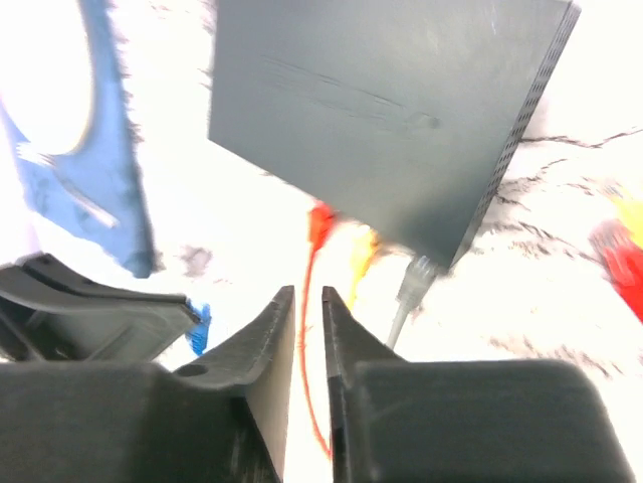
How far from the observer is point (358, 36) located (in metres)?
0.154

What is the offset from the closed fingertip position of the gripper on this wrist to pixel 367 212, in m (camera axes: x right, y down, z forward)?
(0.025, -0.033, 0.029)

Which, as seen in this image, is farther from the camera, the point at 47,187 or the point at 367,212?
the point at 47,187

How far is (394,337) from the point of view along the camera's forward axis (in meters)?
0.220

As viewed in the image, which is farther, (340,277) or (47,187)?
(47,187)

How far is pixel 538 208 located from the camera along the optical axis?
0.158m

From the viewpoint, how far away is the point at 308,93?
0.177m

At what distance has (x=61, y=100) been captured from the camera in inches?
14.03

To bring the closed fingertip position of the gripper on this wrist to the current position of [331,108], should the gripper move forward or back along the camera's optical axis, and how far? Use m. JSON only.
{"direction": "forward", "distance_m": 0.023}

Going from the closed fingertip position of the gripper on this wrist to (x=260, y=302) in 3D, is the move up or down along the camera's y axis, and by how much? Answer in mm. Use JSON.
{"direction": "down", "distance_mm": 24}

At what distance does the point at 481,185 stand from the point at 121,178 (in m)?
0.303

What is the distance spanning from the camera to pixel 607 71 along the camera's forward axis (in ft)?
0.431

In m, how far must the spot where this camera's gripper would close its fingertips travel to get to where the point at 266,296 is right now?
0.141

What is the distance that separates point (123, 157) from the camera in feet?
1.069

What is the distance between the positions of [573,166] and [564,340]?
0.243 ft

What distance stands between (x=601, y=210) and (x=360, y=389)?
0.489 ft

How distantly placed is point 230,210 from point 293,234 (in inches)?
2.32

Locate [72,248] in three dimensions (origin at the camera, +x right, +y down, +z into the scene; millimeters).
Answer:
(-321, 6, 499)

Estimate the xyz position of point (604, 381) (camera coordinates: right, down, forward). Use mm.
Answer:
(117, 58, 163)

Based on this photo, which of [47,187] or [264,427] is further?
[47,187]

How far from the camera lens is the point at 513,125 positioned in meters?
0.131

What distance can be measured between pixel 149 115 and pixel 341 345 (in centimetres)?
28.2

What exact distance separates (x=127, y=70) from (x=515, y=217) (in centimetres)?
29.4

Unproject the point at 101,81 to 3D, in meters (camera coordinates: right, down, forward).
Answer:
(-0.178, -0.130, 0.313)

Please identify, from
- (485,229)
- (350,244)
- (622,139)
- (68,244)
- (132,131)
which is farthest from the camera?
(68,244)

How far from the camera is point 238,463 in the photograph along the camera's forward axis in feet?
0.210

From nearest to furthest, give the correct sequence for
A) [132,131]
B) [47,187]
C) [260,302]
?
[260,302], [132,131], [47,187]
